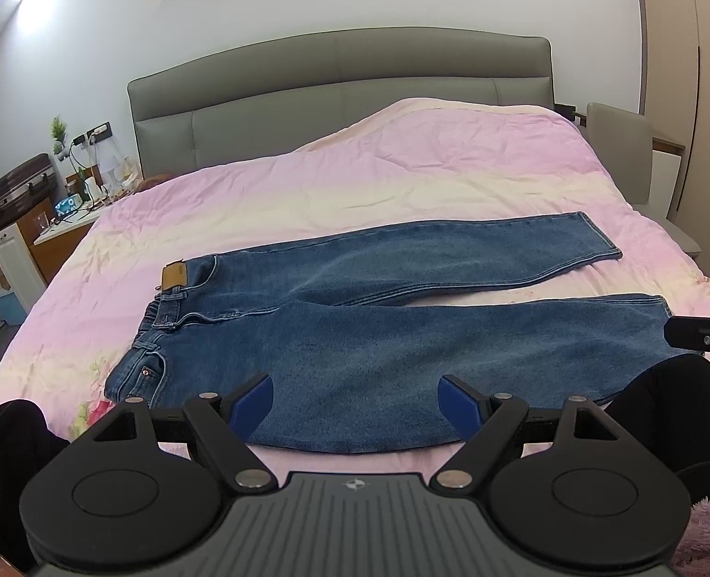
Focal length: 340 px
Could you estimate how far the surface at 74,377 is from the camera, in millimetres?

407 millimetres.

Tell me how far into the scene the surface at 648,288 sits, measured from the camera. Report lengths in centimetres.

45.3 centimetres.

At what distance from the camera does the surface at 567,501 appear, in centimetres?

4.5 centimetres.

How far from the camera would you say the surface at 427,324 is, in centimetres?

43.3 centimetres.

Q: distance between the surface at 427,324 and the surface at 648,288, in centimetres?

45.3 centimetres.

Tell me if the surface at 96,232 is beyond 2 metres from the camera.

No.

